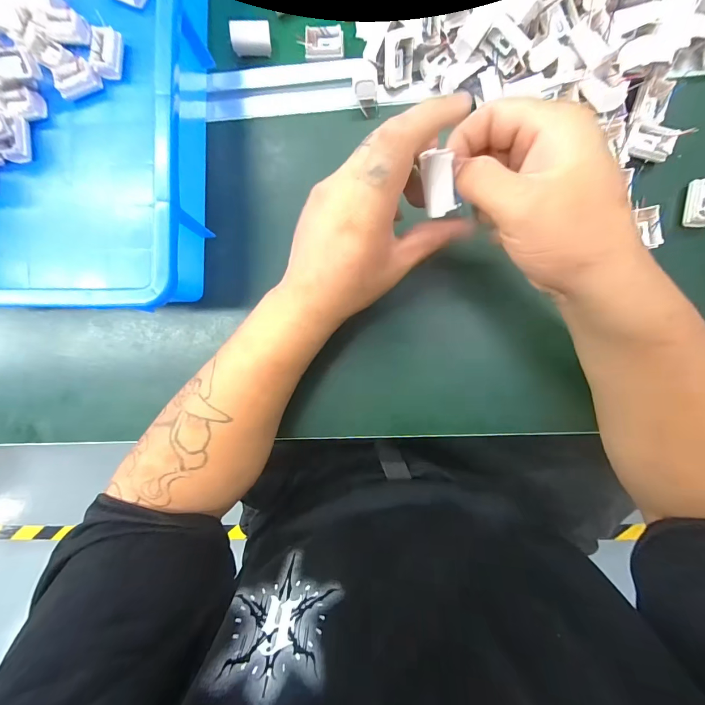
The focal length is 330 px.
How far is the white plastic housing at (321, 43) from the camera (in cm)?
29.5
